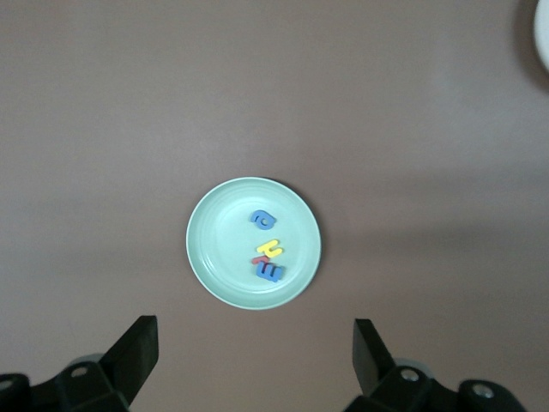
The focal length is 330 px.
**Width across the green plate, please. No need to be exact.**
About 8 in.

